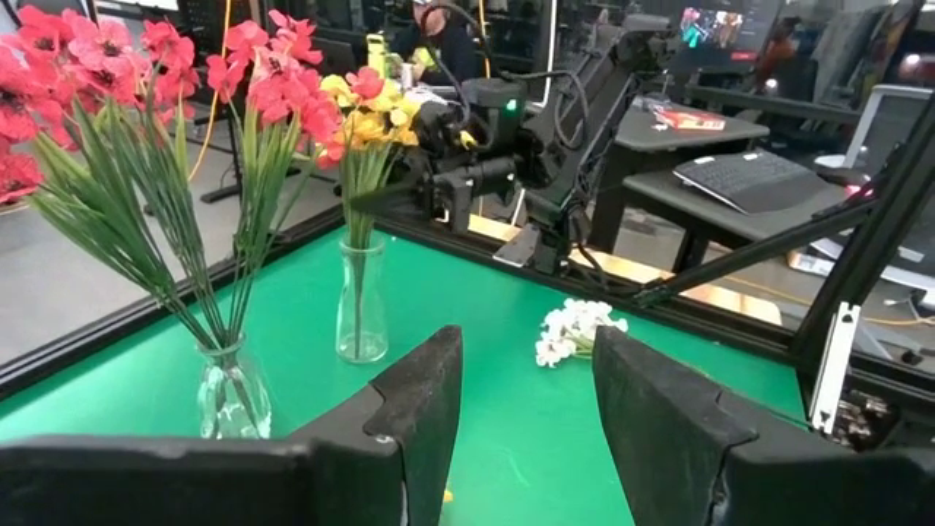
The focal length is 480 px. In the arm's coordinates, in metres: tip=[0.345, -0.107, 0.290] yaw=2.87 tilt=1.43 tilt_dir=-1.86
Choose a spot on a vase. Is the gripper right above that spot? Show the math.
Vase: at (235, 408)
Going straight down, the gripper lands: below the image
Error right in the image ≈ -0.176 m
Error up in the image ≈ 0.211 m
Image right, in the arm's axes = (cos(yaw), sin(yaw)) = (cos(2.87), sin(2.87)) = (-0.963, 0.268)
Image up, in the arm's axes = (-sin(yaw), cos(yaw)) = (-0.268, -0.963)
Move = error right · image right + error up · image up = -0.176 · (-0.963, 0.268) + 0.211 · (-0.268, -0.963) = (0.113, -0.250) m
Target = tip + move = (0.345, -0.107) + (0.113, -0.250) = (0.458, -0.357) m
Length of the move = √(0.113² + (-0.250)²) = 0.274 m
Lined up (within 0.02 m)? 0.274 ≥ 0.02, so no
